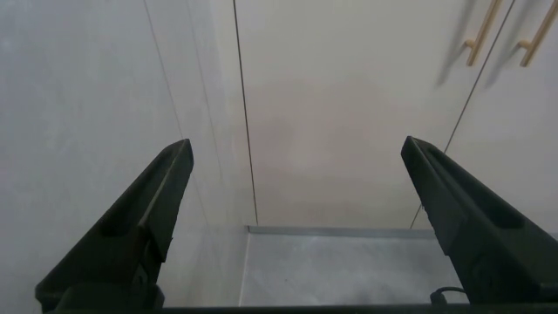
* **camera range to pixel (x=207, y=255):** 41.4 cm.
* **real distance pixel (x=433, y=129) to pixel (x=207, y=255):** 46.6 cm.
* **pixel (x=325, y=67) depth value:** 46.8 cm.
